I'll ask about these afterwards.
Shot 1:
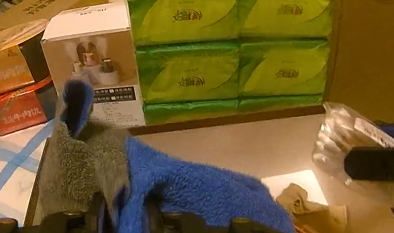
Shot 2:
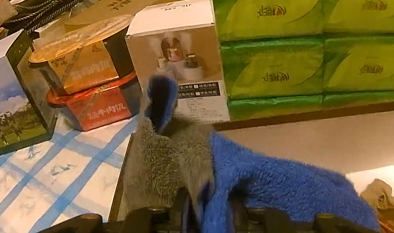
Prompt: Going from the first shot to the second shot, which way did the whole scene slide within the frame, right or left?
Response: right

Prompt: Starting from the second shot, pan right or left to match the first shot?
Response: right

